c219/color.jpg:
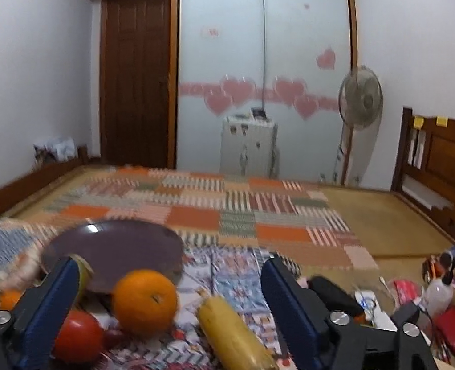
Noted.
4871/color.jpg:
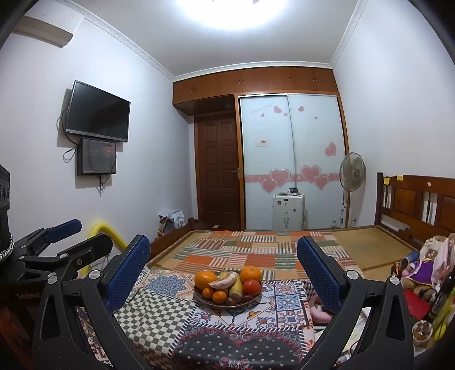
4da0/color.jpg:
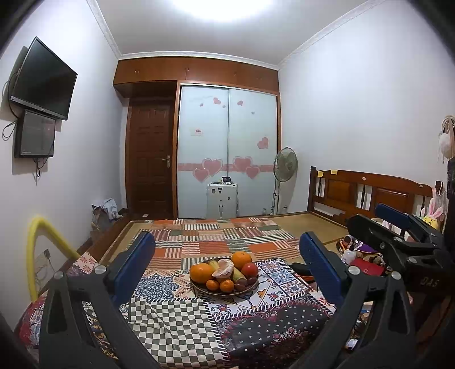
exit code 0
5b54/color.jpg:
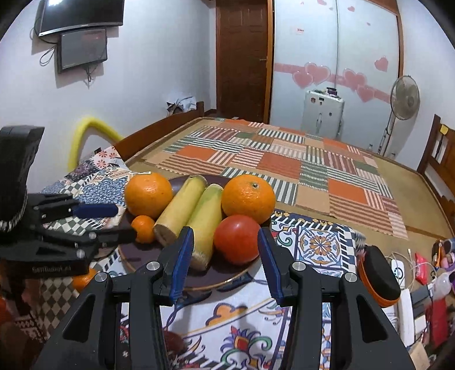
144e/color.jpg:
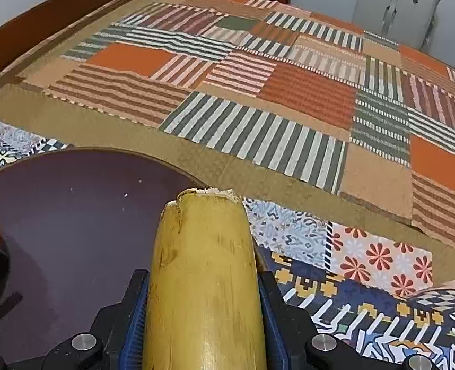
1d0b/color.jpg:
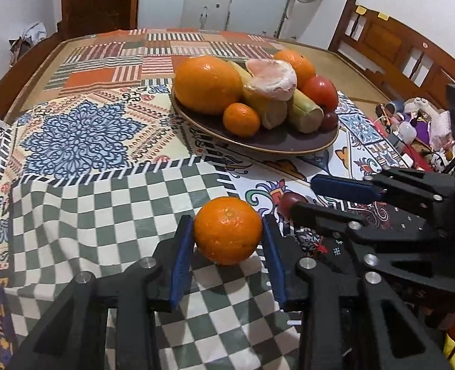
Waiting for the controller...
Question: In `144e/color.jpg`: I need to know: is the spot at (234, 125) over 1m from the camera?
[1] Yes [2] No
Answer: 2

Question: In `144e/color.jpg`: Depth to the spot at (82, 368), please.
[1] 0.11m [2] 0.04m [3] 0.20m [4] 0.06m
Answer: 4

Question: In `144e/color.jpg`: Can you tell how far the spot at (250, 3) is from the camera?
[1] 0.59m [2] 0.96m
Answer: 2

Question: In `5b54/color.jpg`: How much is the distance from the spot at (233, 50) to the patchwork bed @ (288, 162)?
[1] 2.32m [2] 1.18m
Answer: 1

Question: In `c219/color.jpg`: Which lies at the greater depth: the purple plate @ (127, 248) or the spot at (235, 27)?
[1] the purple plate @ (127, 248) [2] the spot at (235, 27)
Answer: 2

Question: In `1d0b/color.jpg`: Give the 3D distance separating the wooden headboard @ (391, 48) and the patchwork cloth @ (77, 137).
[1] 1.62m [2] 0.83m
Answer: 1

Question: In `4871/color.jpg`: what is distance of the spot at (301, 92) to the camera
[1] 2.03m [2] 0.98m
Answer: 1

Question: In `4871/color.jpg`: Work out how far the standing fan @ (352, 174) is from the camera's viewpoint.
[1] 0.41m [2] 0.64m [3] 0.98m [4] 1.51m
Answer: 4

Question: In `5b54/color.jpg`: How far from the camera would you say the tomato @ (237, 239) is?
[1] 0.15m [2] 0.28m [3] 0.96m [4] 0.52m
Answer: 1

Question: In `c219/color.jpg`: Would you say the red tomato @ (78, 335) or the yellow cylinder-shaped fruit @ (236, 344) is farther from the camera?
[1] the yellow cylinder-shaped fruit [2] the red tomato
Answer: 1

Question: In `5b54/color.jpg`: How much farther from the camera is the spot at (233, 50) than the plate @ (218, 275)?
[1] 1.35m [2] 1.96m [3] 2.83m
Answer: 2

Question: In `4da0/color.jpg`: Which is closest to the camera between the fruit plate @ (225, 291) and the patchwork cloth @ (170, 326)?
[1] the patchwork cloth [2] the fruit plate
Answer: 1

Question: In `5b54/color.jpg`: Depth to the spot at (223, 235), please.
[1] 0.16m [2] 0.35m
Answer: 1

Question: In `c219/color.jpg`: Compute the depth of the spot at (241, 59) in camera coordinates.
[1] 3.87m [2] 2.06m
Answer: 2

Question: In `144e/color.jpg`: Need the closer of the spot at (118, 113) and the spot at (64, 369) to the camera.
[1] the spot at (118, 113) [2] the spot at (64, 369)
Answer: 2

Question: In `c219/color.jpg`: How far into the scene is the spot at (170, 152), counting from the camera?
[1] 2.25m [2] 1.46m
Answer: 1

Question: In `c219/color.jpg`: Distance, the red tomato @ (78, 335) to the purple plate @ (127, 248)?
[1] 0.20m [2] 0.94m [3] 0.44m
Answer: 1

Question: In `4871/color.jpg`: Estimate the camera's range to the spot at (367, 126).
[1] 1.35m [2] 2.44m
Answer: 1

